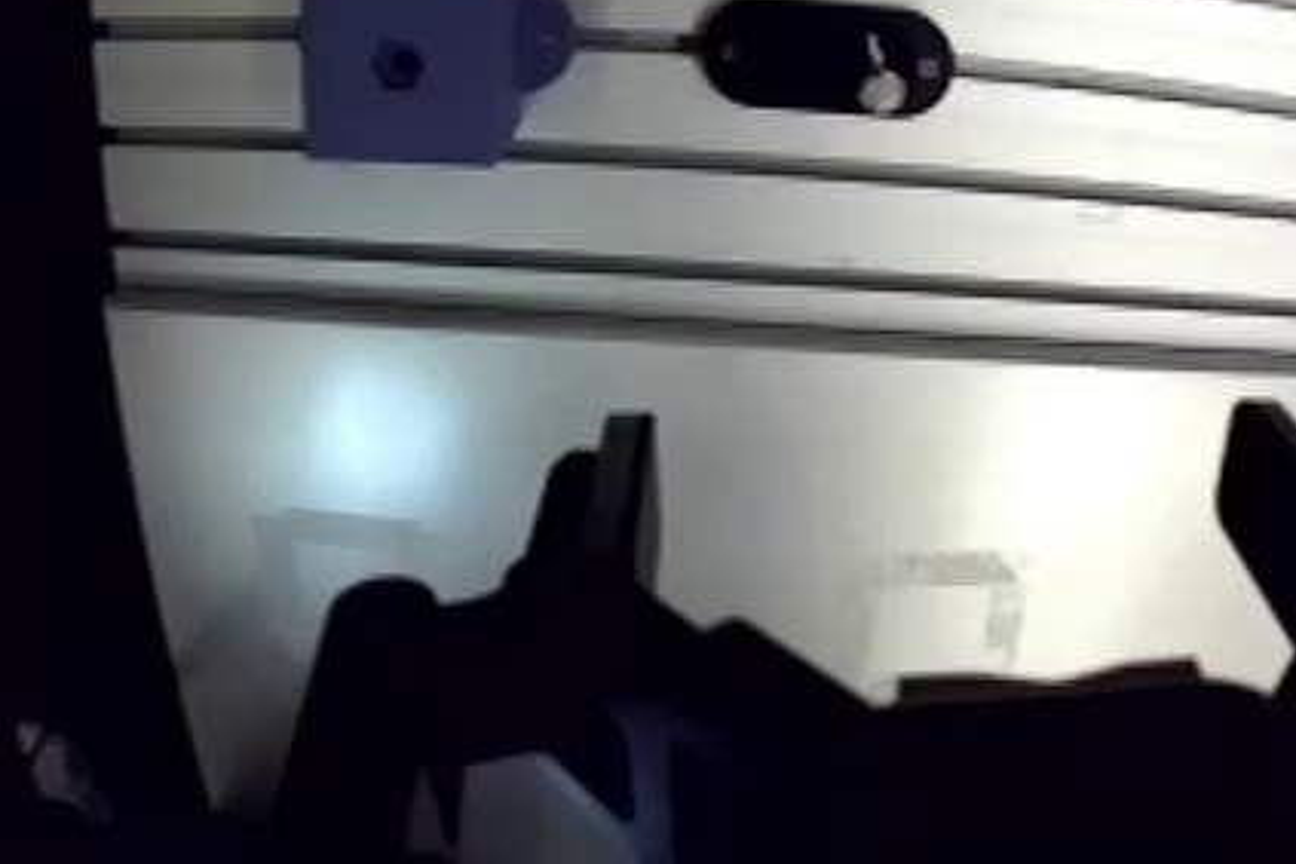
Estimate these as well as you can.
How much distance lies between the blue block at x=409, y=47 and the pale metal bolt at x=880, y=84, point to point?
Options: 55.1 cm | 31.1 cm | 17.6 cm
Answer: 17.6 cm
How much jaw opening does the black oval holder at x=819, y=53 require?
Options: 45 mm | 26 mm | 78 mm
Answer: 45 mm
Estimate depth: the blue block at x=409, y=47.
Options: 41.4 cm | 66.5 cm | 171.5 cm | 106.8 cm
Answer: 41.4 cm
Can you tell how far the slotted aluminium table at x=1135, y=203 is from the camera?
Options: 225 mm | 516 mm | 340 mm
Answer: 516 mm
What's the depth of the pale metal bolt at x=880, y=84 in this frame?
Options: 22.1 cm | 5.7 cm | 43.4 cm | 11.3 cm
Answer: 43.4 cm
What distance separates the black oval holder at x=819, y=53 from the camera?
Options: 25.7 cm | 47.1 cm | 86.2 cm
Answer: 47.1 cm
